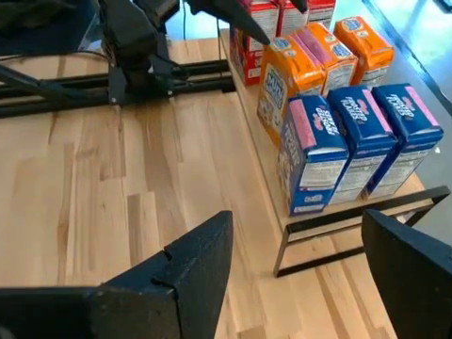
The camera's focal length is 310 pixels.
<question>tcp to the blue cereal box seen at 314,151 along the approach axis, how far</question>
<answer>About 149mm, forward only.</answer>
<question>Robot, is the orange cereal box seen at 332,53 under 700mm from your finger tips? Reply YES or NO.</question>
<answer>YES.</answer>
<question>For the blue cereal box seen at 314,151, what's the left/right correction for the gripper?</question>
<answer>Probably 24mm right.</answer>
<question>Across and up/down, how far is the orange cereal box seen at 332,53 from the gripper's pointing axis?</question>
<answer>The gripper should go 54mm right and 58mm up.</answer>
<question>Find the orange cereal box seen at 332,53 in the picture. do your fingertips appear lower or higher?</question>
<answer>In the picture, the fingertips appear lower than the orange cereal box seen at 332,53.</answer>
